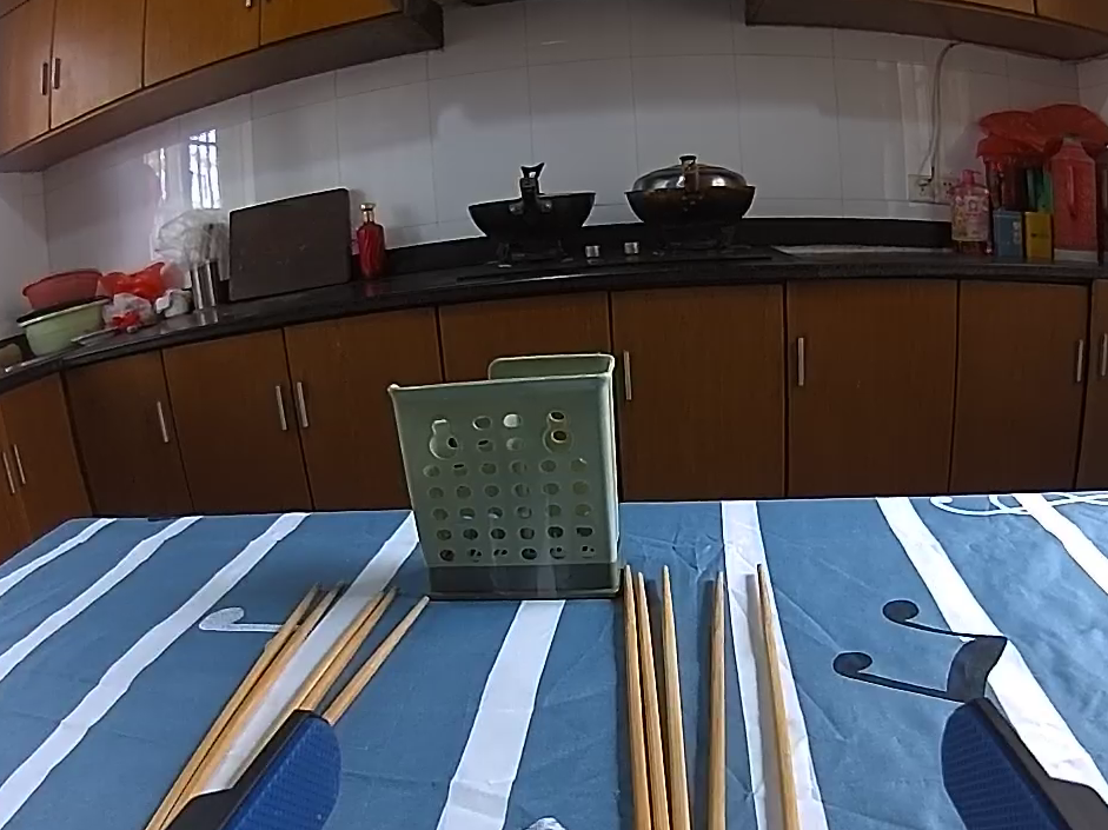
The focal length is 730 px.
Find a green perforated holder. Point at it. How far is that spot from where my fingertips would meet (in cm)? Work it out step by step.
Where the fingertips would meet: pixel (650, 704), depth ≈ 12.9 cm
Green perforated holder: pixel (510, 464), depth ≈ 41.9 cm
Ahead = object depth − fingertip depth = 41.9 − 12.9 = 29.0 cm
Right of the fingertips ≈ -7.9 cm
Down from the fingertips ≈ -5.9 cm
Straight-line distance = √(ahead² + right² + down²) = √(29.0² + (-7.9)² + (-5.9)²) = 30.6 cm
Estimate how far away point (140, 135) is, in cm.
175.8
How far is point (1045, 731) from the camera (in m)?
0.295
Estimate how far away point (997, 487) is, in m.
1.638
